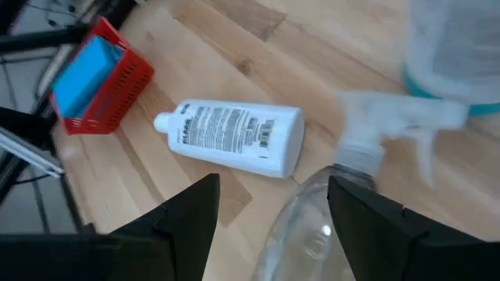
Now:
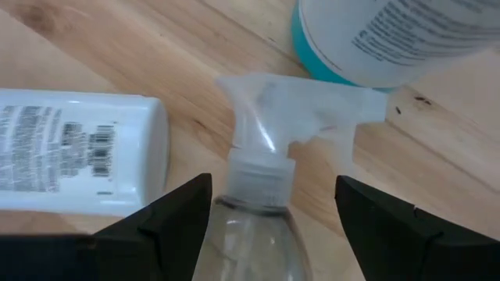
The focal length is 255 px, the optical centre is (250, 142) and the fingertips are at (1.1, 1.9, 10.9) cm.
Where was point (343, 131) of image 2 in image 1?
[424, 131]
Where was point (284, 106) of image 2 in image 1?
[376, 110]
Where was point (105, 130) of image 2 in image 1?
[269, 122]
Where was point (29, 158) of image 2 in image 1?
[232, 134]
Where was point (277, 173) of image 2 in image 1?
[369, 152]
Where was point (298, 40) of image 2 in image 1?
[402, 71]
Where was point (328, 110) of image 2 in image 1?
[412, 114]
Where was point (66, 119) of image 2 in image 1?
[251, 116]
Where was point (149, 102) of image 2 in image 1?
[295, 110]
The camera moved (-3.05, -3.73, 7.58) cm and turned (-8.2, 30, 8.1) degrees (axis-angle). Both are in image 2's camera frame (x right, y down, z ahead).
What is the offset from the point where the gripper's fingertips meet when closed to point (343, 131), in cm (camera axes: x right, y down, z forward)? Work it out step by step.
Match in image 1: (424, 131)
Lens distortion: small
With the camera's turn undone = (424, 131) rotated by (8.2, -30, -8.1) degrees = (266, 86)
Shift in x = 266 - 343 = -77 px
Pixels from centre = 266 - 250 = 16 px
Depth = (focal length · move right - pixels from centre · move ahead) / shift = (255 · (-3.05) - 16 · 7.58) / (-77) = (-777.75 - 121.28) / (-77) = -899.03 / (-77) = 11.7 cm
Right of the camera = (x - centre x) · depth / focal length = (343 - 250) · 11.7 / 255 = 4.3 cm
Down from the camera = (y - centre y) · depth / focal length = (131 - 142) · 11.7 / 255 = -0.5 cm
From the fingertips = (right, down, depth) - fingertips = (4.3, -0.5, 11.7) - (1.1, 1.9, 10.9) = (3.2, -2.4, 0.8) cm
Would closing now pinch that exact spot? no
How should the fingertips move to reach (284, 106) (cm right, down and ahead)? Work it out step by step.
Match in image 1: (376, 110)
Lens distortion: small
With the camera's turn undone = (376, 110) rotated by (8.2, -30, -8.1) degrees = (227, 69)
Shift in x = 227 - 284 = -57 px
Pixels from centre = 227 - 250 = -23 px
Depth = (focal length · move right - pixels from centre · move ahead) / shift = (255 · (-3.05) - (-23) · 7.58) / (-57) = (-777.75 - (-174.34)) / (-57) = -603.41 / (-57) = 10.6 cm
Right of the camera = (x - centre x) · depth / focal length = (284 - 250) · 10.6 / 255 = 1.4 cm
Down from the camera = (y - centre y) · depth / focal length = (106 - 142) · 10.6 / 255 = -1.5 cm
From the fingertips = (right, down, depth) - fingertips = (1.4, -1.5, 10.6) - (1.1, 1.9, 10.9) = (0.3, -3.4, -0.3) cm
Would closing now pinch that exact spot? no
